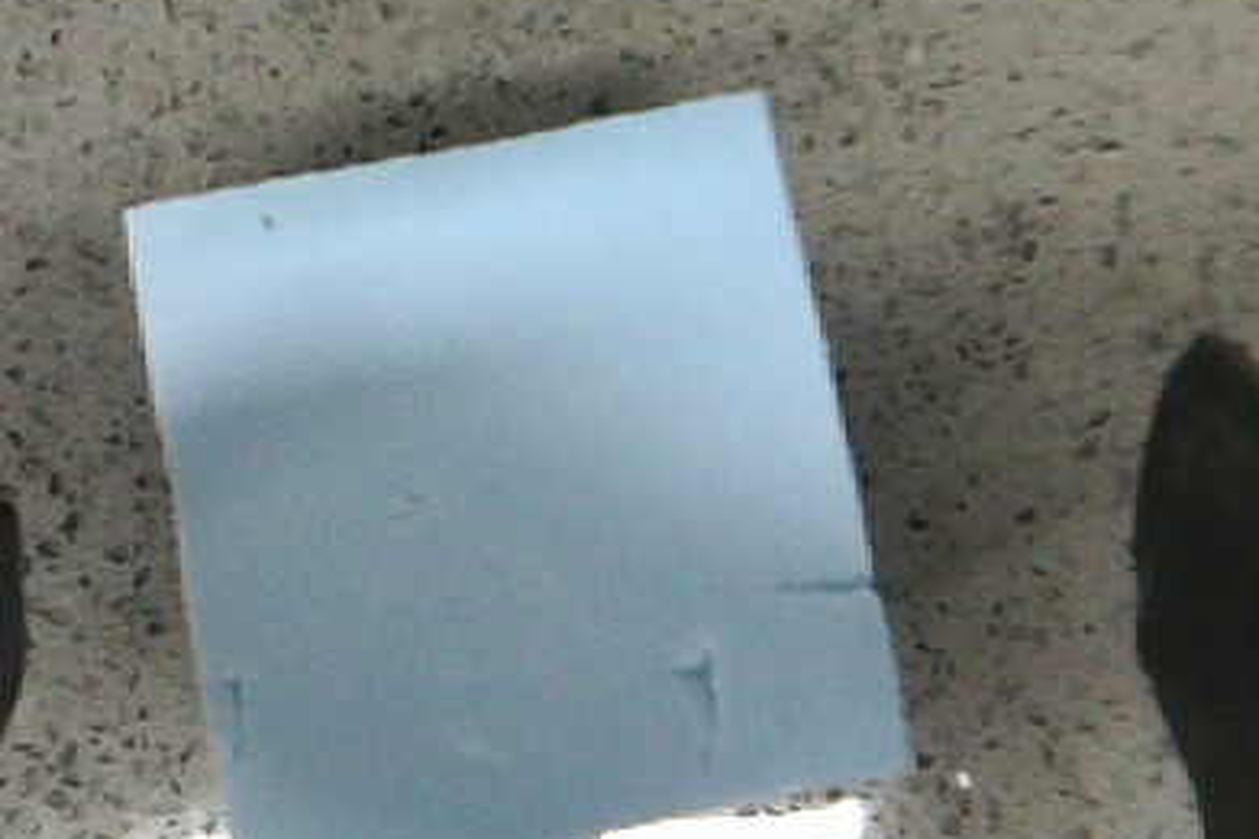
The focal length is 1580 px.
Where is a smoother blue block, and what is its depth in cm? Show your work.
Pixel: (531, 559)
Edge pixels: (444, 153), (581, 836)
Apparent span = √((581 - 444)² + (836 - 153)²) = 697 px
True span ≈ 6.0 cm
Depth = focal length × true span / apparent span = 1580 × 6.0 / 697 = 13.6 cm
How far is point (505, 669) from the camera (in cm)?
13.5
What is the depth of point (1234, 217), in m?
0.209
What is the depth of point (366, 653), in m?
0.134
